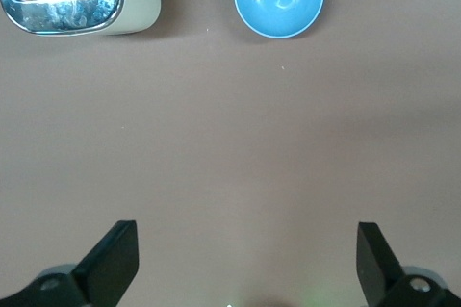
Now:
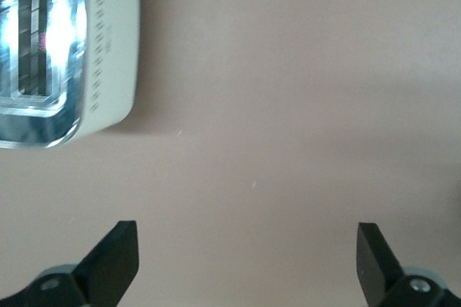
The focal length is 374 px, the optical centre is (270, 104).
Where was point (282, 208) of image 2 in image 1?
[310, 88]
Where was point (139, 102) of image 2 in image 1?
[165, 7]
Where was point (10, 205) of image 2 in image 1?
[64, 120]
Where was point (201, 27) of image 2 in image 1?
out of view
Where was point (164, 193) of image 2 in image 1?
[200, 90]
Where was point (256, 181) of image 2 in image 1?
[283, 65]
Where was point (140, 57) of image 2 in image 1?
out of view
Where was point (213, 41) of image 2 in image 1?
out of view
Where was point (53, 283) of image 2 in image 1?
on the gripper
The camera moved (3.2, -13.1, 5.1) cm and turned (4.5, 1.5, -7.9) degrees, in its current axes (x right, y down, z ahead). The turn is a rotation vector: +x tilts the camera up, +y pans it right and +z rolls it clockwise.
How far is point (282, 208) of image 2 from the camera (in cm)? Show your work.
Match in image 1: (310, 88)
Lens distortion: small
Corrected for the turn = (310, 88) rotated by (-4.5, -1.5, 7.9) degrees = (300, 122)
Shift in y = 122 − 208 = -86 px
Pixels from centre = 122 − 104 = 18 px
Depth = (focal length × move down − pixels from centre × move ahead) ÷ shift = (374 × (-13.1) − 18 × 5.1) ÷ (-86) = (-4899.4 − 91.8) ÷ (-86) = -4991.2 ÷ (-86) = 58.0 cm
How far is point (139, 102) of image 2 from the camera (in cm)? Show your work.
Match in image 1: (165, 7)
Lens distortion: small
Corrected for the turn = (165, 7) rotated by (-4.5, -1.5, 7.9) degrees = (169, 23)
Shift in y = 23 − 102 = -79 px
Pixels from centre = 23 − 104 = -81 px
Depth = (focal length × move down − pixels from centre × move ahead) ÷ shift = (374 × (-13.1) − (-81) × 5.1) ÷ (-79) = (-4899.4 − (-413.1)) ÷ (-79) = -4486.3 ÷ (-79) = 56.8 cm
